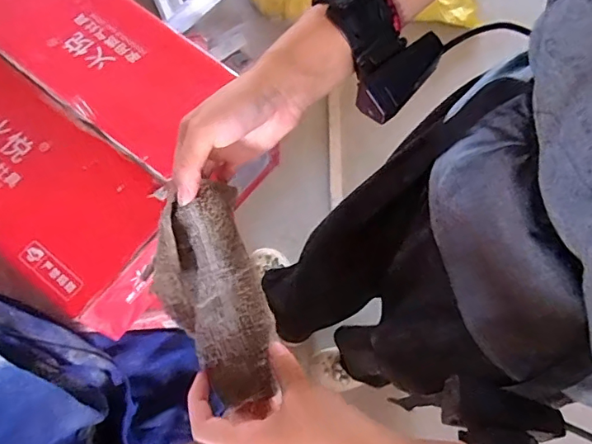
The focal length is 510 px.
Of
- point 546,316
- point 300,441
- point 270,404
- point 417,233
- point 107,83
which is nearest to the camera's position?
point 300,441

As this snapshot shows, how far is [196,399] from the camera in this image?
0.34 meters

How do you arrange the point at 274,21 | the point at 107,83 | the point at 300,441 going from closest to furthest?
the point at 300,441 < the point at 107,83 < the point at 274,21

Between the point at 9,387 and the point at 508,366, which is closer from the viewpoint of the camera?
the point at 508,366

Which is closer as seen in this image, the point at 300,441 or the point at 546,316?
the point at 300,441

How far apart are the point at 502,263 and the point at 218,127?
22.1 cm

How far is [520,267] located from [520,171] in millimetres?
66

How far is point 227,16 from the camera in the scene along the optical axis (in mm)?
1565

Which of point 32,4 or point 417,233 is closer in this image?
point 417,233

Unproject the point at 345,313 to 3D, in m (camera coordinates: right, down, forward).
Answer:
(0.108, 0.198, 1.097)

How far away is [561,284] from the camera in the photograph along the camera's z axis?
32.5 centimetres

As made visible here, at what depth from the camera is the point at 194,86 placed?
1.972ft

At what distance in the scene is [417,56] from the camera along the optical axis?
36.3cm

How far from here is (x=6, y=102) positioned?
21.56 inches

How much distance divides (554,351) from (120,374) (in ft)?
1.48

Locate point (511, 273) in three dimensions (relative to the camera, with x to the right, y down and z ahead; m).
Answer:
(0.151, 0.036, 0.354)

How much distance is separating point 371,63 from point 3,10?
0.46 m

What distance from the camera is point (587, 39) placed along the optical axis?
0.24 metres

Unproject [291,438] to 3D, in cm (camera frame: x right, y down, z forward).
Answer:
(-0.3, 13.1, 30.6)

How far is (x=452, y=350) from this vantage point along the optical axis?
17.08 inches

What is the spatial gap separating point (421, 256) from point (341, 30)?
21.7cm

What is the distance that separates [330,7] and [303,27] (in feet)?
0.07

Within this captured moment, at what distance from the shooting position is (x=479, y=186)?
371mm
